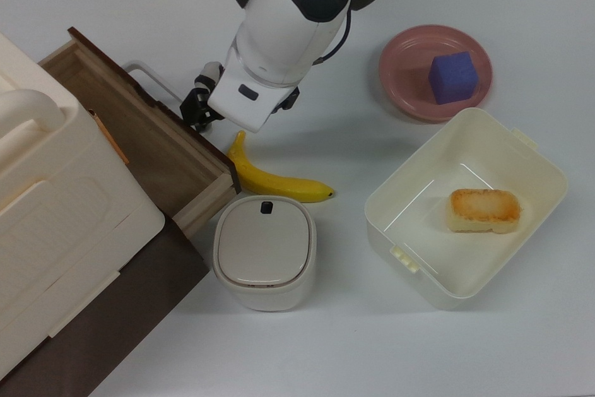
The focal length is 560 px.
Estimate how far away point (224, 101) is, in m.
0.599
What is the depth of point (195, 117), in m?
0.711
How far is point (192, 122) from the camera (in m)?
0.723
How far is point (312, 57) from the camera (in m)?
0.562
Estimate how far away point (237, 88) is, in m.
0.604
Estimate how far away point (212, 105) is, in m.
0.601
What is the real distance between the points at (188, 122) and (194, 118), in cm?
1.3
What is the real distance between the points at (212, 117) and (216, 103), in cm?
13.8
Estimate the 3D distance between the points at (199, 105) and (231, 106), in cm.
10.6
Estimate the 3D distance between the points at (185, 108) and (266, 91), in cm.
16.5
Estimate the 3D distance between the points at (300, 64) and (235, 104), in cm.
8.7
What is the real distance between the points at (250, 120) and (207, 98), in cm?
11.6
